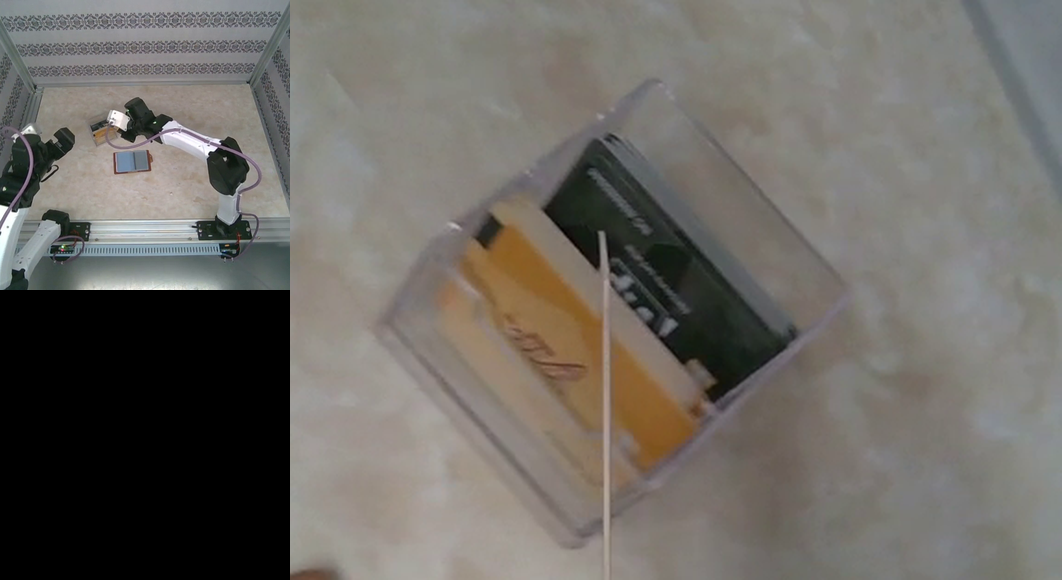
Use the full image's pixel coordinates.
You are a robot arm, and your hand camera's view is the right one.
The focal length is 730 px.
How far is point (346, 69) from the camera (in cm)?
28.5
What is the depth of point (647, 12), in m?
0.347
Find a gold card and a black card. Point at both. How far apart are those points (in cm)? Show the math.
Gold card: at (551, 337), depth ≈ 22.9 cm
Black card: at (688, 294), depth ≈ 23.4 cm
Gap in the image plane ≈ 4.6 cm
Depth gap = 23.4 − 22.9 = 0.5 cm
Total distance = √(gap in the image plane² + depth gap²) = √(4.6² + 0.5²) = 4.6 cm
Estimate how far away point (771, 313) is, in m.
0.228
